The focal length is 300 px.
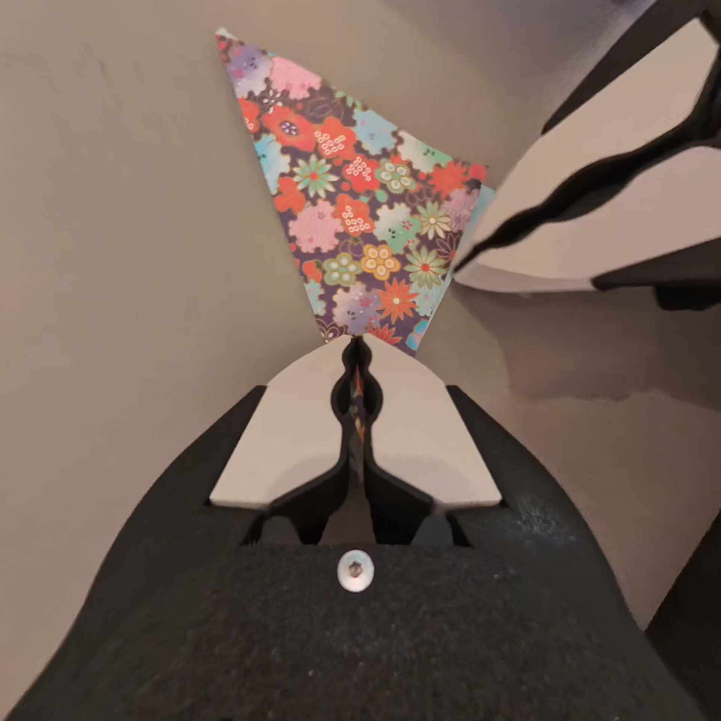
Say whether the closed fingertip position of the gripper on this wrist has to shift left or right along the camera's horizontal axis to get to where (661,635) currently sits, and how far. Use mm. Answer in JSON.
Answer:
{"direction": "right", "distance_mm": 153}

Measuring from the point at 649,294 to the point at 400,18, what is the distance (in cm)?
19.5

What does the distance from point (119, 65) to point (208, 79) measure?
4.0cm

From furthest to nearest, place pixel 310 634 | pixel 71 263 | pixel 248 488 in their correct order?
1. pixel 71 263
2. pixel 248 488
3. pixel 310 634

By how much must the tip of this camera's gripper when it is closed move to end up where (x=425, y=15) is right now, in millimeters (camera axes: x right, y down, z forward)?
(35, -170, 15)

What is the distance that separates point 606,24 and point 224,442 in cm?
28.2

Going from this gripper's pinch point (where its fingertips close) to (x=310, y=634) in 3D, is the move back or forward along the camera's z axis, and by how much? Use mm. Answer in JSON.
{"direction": "back", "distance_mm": 101}

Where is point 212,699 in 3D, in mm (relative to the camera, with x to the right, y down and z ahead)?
(-18, 42, 37)

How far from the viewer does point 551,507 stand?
0.062 m

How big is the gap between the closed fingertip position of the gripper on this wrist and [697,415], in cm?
18.6

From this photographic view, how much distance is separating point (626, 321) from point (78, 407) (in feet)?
0.888

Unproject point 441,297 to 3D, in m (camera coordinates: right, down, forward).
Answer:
(0.041, -0.032, 0.152)

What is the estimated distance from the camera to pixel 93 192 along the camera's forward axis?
0.455ft

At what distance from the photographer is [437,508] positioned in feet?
0.205

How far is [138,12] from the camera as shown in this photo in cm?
14.4

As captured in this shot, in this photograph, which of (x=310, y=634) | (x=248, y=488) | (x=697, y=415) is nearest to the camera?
(x=310, y=634)

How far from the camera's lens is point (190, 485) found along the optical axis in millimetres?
66

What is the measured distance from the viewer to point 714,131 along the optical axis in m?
0.091

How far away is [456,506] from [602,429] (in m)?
0.141

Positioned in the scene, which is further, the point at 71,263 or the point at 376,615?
the point at 71,263

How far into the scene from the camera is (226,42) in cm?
14.7

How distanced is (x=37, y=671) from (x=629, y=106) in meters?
0.306

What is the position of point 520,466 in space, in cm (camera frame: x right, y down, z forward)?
(3.7, 2.5, 7.0)

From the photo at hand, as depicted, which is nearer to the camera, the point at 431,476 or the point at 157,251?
the point at 431,476

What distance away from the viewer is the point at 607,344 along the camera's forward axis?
6.25 inches

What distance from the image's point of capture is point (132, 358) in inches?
5.41

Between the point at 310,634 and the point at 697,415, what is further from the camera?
the point at 697,415
